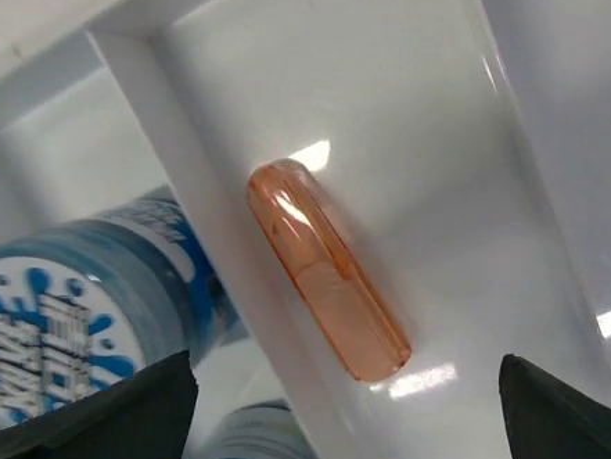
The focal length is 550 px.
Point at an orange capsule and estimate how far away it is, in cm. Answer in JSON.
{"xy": [327, 291], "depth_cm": 19.3}
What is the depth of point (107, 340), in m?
0.144
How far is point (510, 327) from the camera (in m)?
0.198
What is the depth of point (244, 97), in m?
0.185
